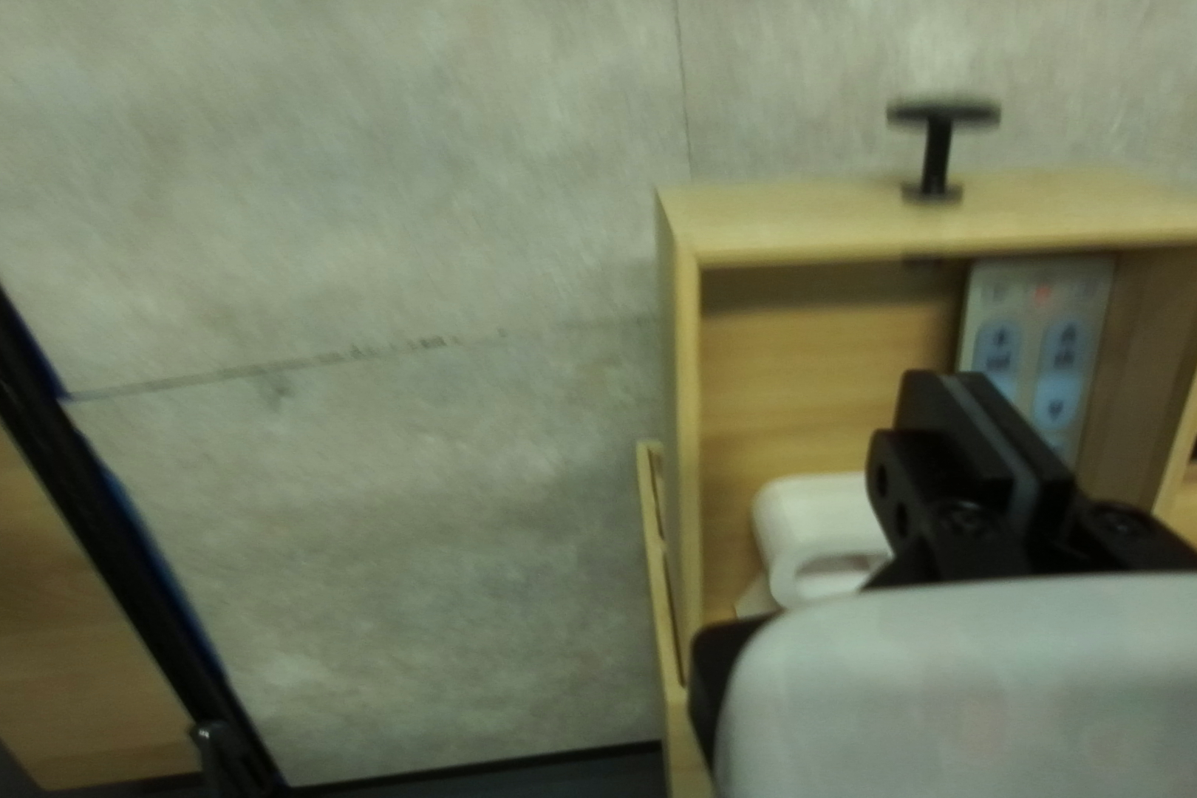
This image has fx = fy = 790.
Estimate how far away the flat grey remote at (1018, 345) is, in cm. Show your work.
Actual size ≈ 4.9 cm
Endpoints: (959, 334), (1095, 361)
Size in the image = √((1095 − 959)² + (361 − 334)²) = 139 px
Depth = focal length × actual size ÷ size in the image = 790 × 4.9 ÷ 139 = 27.8 cm
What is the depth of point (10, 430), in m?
0.36
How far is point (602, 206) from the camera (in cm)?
34.1
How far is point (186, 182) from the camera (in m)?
0.33
